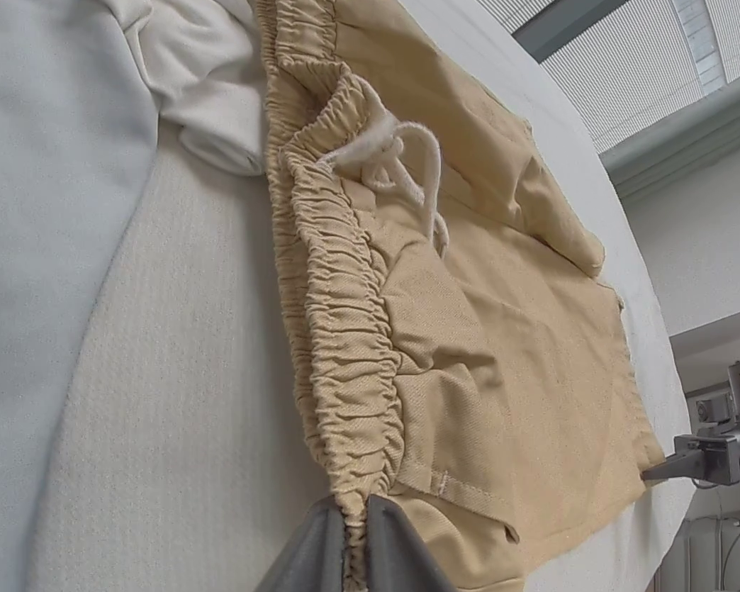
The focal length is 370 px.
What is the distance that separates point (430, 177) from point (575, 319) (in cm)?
24.2

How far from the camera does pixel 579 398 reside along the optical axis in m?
0.28

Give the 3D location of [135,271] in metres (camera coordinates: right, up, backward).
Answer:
(-0.076, 0.008, -0.106)

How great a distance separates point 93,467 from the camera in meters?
0.08

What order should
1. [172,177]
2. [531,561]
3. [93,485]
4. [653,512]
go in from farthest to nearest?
[653,512], [531,561], [172,177], [93,485]

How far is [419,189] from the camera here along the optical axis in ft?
0.54

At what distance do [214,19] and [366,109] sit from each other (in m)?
0.08

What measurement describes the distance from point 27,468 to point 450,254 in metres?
0.21

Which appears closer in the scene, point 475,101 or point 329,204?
point 329,204

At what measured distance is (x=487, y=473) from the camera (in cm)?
11.8

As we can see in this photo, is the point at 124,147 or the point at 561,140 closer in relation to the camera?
the point at 124,147

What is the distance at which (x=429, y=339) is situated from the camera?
123 mm

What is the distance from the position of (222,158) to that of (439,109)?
115 millimetres

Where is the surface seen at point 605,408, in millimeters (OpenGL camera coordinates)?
(227, -105, -310)

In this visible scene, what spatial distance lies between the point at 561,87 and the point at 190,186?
1.65 m

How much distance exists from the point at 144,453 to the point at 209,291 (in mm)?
58

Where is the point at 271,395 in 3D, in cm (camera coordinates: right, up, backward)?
(-3.4, -3.4, -12.2)

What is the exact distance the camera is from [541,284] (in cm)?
29.4

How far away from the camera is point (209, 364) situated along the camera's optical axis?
0.368 feet

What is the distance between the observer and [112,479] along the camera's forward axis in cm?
8.0

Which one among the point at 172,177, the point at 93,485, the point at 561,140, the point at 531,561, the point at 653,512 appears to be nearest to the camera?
the point at 93,485

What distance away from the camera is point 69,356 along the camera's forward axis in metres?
0.08

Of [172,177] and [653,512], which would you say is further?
[653,512]
